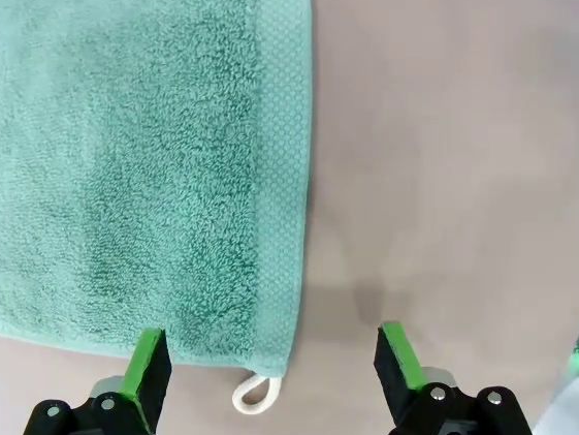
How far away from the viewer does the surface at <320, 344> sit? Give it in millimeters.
The z-distance from the camera to the surface at <320, 344> is 157 millimetres.
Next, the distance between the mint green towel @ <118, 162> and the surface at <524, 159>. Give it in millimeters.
The direct distance between the mint green towel @ <118, 162> and the surface at <524, 159> works out to 161 millimetres.
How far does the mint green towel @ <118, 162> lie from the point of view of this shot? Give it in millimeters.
Relative to the camera, the mint green towel @ <118, 162> sits at a depth of 135 millimetres.
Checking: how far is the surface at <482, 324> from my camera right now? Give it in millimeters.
In camera coordinates, the surface at <482, 324> has a depth of 152 millimetres.
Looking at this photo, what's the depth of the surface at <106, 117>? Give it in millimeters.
The surface at <106, 117> lies at roughly 130 millimetres from the camera.
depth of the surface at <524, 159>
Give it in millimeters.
The surface at <524, 159> has a depth from the camera of 129 millimetres.
